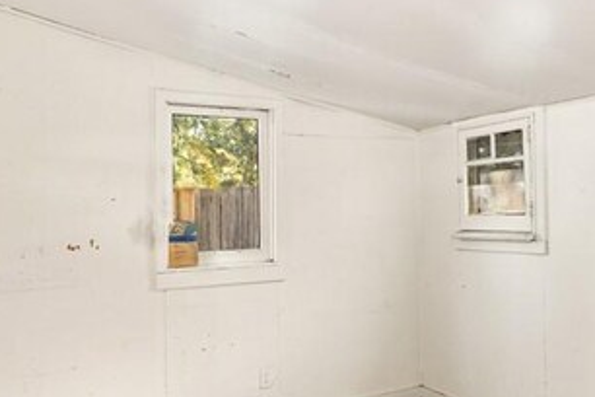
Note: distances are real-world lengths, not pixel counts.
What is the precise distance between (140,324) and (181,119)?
116cm

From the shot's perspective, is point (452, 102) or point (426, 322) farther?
point (426, 322)

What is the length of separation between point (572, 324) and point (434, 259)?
1.20 m

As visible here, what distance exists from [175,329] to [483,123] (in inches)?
83.1

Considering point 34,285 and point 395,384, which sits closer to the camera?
point 34,285

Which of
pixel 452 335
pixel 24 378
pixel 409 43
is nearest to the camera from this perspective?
pixel 409 43

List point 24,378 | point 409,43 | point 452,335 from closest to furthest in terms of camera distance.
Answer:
point 409,43, point 24,378, point 452,335

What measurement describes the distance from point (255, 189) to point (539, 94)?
177cm

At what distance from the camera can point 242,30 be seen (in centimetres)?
278

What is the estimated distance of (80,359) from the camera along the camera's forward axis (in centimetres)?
325

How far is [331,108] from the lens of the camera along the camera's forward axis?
3840 mm

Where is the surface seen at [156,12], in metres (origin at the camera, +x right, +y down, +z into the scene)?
(-0.60, -0.81, 2.77)

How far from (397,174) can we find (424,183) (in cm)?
20

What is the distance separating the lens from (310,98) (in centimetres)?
373

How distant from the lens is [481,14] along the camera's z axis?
6.70ft

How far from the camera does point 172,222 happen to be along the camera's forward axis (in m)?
3.54

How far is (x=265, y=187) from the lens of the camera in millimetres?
3737

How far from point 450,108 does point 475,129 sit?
0.86 ft

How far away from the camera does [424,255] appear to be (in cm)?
400

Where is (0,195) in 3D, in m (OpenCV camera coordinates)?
(-1.38, -0.01, 3.13)

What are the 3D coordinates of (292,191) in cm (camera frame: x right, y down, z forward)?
(-1, -4, 374)

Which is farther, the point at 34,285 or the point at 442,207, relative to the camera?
the point at 442,207

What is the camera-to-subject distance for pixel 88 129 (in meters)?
3.29
